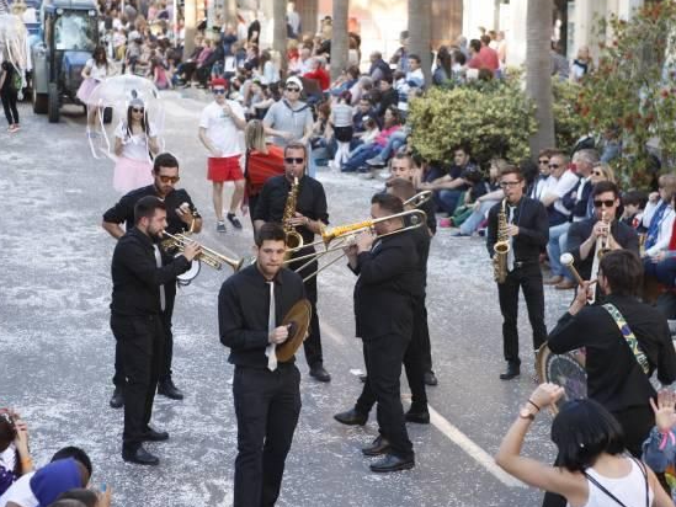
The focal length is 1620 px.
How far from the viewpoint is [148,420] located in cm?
1067

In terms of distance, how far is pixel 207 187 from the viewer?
854 inches

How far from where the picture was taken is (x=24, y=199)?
20554mm

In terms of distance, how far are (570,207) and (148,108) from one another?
6.57 meters

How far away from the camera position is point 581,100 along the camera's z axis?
716 inches

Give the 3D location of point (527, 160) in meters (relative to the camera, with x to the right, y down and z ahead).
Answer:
(2.32, -1.14, 19.77)

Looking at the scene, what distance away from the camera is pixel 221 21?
1940 inches

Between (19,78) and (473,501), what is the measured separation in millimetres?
22040

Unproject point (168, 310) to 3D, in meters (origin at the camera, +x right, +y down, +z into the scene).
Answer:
(-1.19, 0.40, 11.35)

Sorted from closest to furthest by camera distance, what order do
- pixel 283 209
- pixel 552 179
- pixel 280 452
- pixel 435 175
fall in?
1. pixel 280 452
2. pixel 283 209
3. pixel 552 179
4. pixel 435 175

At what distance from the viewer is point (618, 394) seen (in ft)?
26.5

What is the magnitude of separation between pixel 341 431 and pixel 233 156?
27.7 feet

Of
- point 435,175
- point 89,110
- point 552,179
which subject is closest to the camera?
point 552,179

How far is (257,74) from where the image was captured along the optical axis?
34042 millimetres

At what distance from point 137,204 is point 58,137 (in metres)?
17.7

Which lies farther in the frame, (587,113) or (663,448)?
(587,113)

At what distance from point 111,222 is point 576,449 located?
6.04 metres

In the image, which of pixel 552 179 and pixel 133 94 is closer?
pixel 552 179

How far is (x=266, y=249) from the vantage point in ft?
28.3

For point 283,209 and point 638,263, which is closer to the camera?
point 638,263

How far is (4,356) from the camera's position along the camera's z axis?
12991 millimetres

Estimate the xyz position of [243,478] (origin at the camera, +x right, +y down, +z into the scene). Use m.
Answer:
(-0.51, 1.21, 8.71)

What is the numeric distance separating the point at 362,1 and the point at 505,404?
1506 inches
